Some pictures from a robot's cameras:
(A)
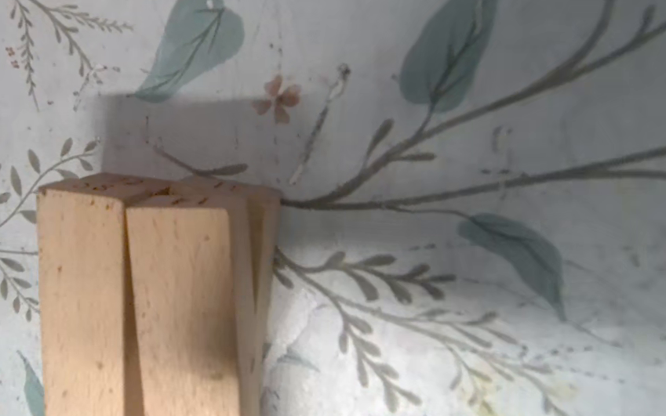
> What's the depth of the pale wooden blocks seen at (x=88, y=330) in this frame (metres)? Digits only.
0.116
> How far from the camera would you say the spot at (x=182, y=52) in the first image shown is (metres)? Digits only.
0.130
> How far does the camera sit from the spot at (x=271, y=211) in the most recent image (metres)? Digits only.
0.129
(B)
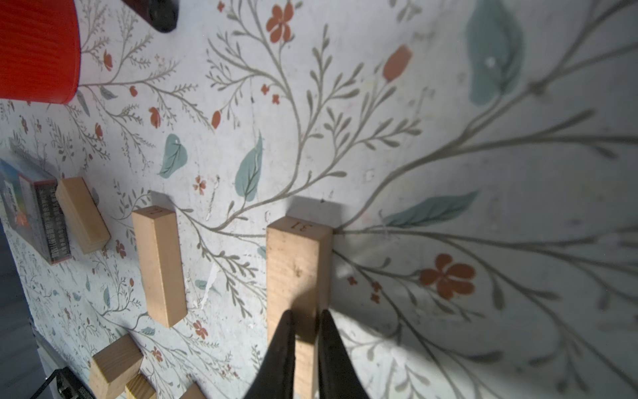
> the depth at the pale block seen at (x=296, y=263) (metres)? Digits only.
0.088
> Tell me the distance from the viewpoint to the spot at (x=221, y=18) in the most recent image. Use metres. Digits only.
0.099
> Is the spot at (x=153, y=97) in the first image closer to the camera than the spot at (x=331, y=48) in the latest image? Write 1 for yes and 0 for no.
0
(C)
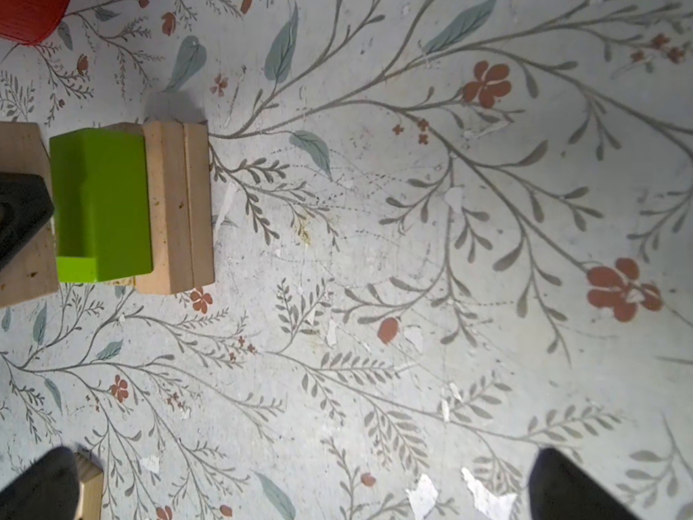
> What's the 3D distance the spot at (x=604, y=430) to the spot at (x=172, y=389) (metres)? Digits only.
0.200
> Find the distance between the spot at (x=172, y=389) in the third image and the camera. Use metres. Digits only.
0.249
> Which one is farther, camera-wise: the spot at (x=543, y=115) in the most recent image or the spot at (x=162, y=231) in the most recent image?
spot at (x=162, y=231) in the most recent image
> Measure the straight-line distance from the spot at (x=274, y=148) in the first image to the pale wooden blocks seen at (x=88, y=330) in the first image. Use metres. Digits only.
0.062
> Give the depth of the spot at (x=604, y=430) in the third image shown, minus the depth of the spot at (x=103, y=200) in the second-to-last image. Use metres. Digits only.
-0.033
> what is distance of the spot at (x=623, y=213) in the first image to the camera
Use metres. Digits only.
0.125
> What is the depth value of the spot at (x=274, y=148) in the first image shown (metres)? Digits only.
0.132
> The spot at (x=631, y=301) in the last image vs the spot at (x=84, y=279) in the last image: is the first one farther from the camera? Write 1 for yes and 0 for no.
0
